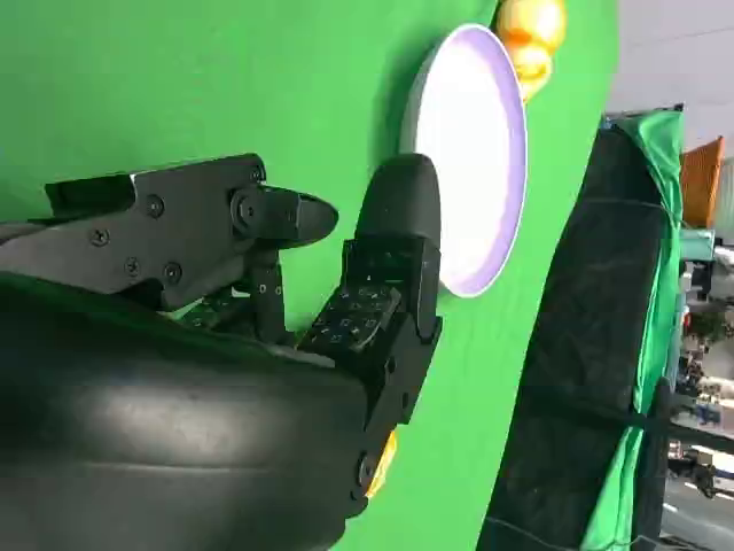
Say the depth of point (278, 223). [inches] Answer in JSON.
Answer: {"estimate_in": 4.6}
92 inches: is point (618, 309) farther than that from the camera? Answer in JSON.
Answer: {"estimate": false}
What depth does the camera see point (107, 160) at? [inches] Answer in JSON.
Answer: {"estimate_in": 6.2}
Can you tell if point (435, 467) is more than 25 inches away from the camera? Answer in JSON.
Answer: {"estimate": false}
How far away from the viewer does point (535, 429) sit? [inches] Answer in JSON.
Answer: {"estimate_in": 39.4}
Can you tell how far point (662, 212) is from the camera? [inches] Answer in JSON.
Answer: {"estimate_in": 40.2}
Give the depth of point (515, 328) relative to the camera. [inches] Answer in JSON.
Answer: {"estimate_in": 19.8}
